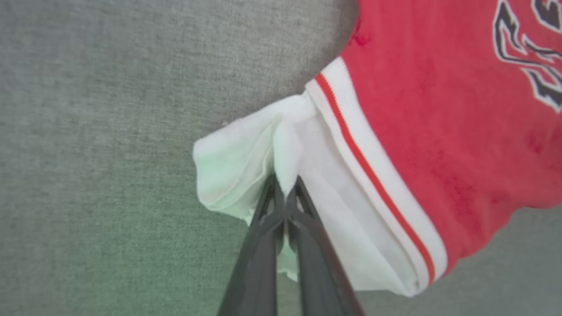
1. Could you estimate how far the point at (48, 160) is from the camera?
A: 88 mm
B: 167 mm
A
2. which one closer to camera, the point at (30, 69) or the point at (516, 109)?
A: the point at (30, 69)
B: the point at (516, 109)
A
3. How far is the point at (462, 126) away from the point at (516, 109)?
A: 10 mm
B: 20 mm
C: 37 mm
C
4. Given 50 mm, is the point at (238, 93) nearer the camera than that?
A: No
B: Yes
A
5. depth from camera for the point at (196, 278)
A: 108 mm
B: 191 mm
A
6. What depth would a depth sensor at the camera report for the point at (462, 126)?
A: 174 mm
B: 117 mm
B
